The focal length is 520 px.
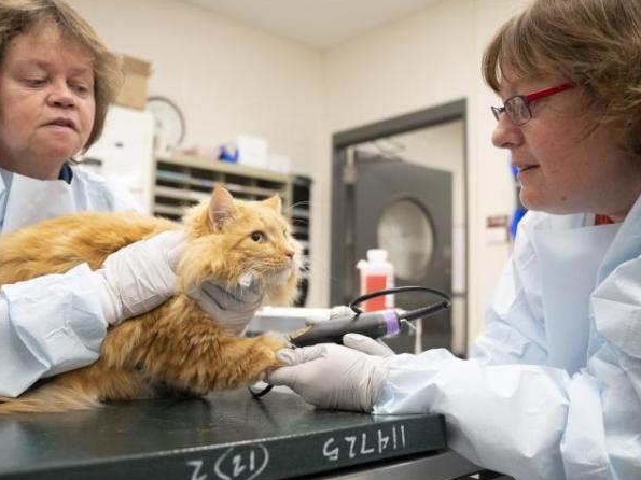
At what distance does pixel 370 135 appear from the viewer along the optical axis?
4.29 metres

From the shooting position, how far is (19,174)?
115 centimetres

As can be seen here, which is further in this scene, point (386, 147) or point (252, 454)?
point (386, 147)

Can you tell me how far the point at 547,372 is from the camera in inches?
32.0

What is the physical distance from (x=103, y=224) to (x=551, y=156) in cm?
87

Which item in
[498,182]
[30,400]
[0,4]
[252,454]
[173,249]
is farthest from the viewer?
[498,182]

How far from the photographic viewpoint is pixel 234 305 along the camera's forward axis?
96 cm

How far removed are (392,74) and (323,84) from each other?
0.83 m

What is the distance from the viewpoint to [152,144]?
10.7 ft

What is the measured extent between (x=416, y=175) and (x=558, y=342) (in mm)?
3011

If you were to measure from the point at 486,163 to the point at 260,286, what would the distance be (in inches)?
113

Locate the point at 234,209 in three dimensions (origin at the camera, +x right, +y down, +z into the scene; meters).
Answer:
(-0.17, -0.06, 1.01)

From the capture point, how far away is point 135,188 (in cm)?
311

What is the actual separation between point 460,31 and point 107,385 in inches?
142

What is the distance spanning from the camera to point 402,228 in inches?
162

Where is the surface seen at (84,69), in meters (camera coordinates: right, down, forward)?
(-0.54, -0.39, 1.17)

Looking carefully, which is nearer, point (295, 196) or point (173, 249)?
point (173, 249)

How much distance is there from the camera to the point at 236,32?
4244 millimetres

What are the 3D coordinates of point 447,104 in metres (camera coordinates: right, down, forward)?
(0.91, -0.97, 3.75)

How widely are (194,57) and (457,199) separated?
2418 mm

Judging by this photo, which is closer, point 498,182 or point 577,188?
point 577,188

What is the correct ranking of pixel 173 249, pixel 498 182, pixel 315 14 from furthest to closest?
pixel 315 14
pixel 498 182
pixel 173 249

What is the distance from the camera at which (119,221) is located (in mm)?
1045
